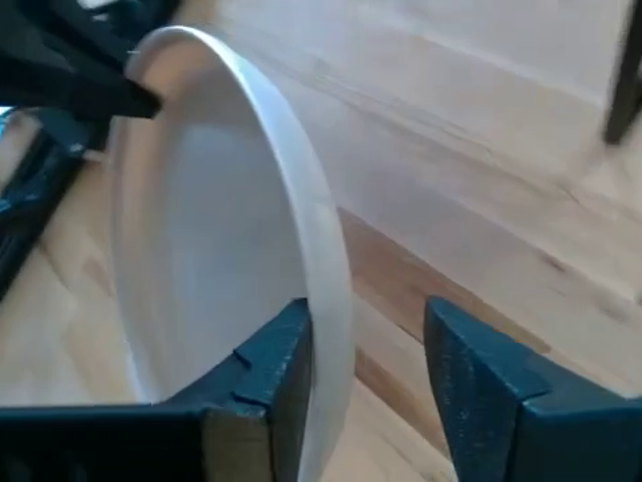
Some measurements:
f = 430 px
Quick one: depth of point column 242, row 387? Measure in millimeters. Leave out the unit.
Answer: 63
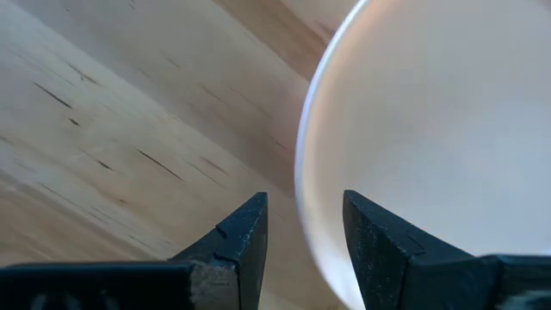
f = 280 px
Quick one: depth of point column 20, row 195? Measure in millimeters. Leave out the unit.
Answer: 113
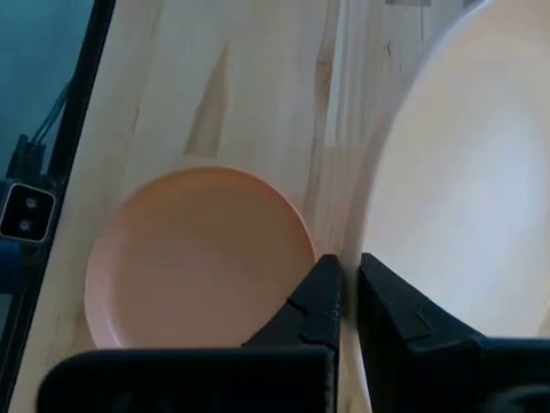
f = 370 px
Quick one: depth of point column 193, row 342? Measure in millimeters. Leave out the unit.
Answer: 307
